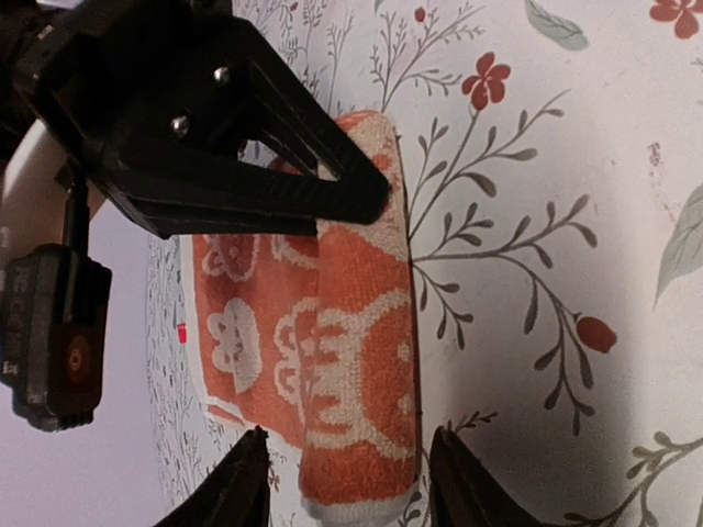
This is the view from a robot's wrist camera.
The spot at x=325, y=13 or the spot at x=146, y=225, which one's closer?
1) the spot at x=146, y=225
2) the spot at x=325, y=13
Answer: 1
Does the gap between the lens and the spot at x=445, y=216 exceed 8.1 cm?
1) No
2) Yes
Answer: 2
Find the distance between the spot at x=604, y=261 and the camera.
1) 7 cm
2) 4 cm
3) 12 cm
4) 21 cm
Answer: 1
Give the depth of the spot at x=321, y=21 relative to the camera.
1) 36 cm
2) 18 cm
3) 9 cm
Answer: 2
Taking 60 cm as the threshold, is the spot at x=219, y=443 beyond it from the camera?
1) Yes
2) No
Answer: 2
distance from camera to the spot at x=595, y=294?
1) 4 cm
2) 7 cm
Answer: 2
